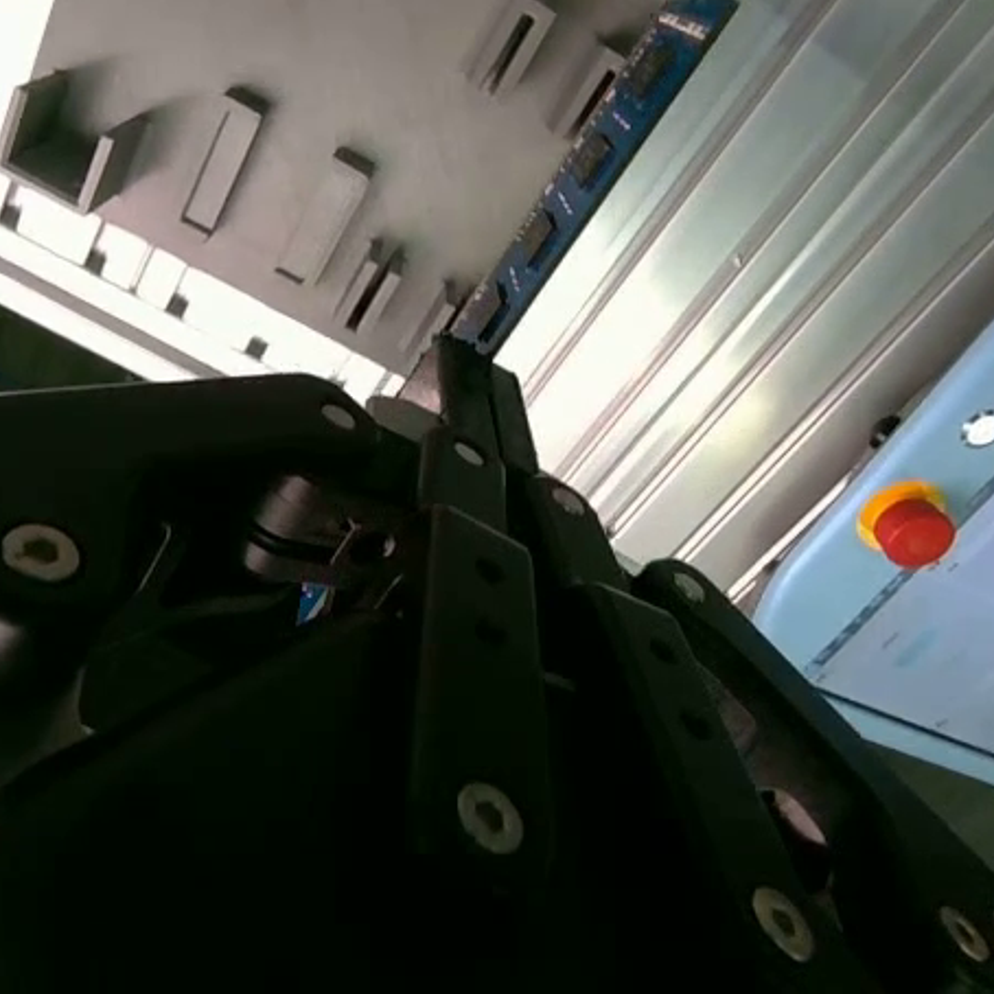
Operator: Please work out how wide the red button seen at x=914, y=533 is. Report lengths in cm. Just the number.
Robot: 3.0
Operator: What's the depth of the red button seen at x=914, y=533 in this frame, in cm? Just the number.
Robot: 36.1
